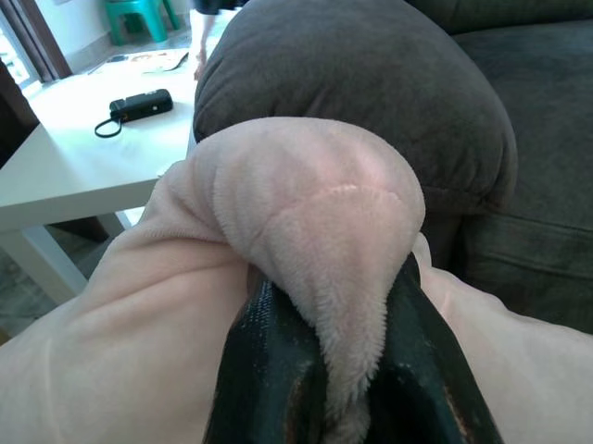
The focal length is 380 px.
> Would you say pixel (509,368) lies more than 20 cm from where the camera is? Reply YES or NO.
NO
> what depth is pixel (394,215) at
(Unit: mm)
62
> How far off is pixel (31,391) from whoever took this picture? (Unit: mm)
103
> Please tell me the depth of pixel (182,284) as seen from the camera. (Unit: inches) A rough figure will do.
4
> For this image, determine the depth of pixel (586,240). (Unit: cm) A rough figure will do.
33
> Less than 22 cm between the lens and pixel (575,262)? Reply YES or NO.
NO
